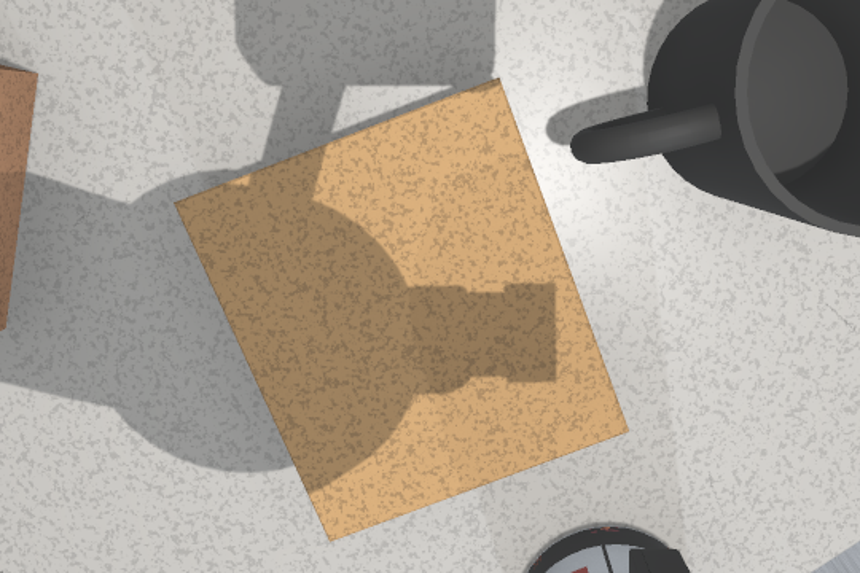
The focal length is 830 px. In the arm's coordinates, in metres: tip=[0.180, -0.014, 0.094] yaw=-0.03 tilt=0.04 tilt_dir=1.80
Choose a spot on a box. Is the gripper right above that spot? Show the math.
Box: at (406, 311)
Spot straight below the gripper: (404, 335)
Error right in the image ≈ 0.002 m
Error up in the image ≈ 0.008 m
Image right, in the arm's axes = (cos(yaw), sin(yaw)) = (cos(-0.03), sin(-0.03)) = (1.000, -0.030)
Image up, in the arm's axes = (-sin(yaw), cos(yaw)) = (0.030, 1.000)
Move = error right × image right + error up × image up = 0.002 × (1.000, -0.030) + 0.008 × (0.030, 1.000) = (0.002, 0.008) m
Target = tip + move = (0.180, -0.014) + (0.002, 0.008) = (0.182, -0.006) m
Distance to move = √(0.002² + 0.008²) = 0.008 m
Lined up (within 0.02 m)? 0.008 < 0.02, so yes
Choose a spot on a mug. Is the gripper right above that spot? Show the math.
Mug: at (832, 109)
Spot straight below the gripper: (404, 335)
Error right in the image ≈ 0.160 m
Error up in the image ≈ 0.074 m
Image right, in the arm's axes = (cos(yaw), sin(yaw)) = (cos(-0.03), sin(-0.03)) = (1.000, -0.030)
Image up, in the arm's axes = (-sin(yaw), cos(yaw)) = (0.030, 1.000)
Move = error right × image right + error up × image up = 0.160 × (1.000, -0.030) + 0.074 × (0.030, 1.000) = (0.162, 0.069) m
Target = tip + move = (0.180, -0.014) + (0.162, 0.069) = (0.342, 0.055) m
Distance to move = √(0.162² + 0.069²) = 0.176 m
Lined up (within 0.02 m)? 0.176 ≥ 0.02, so no
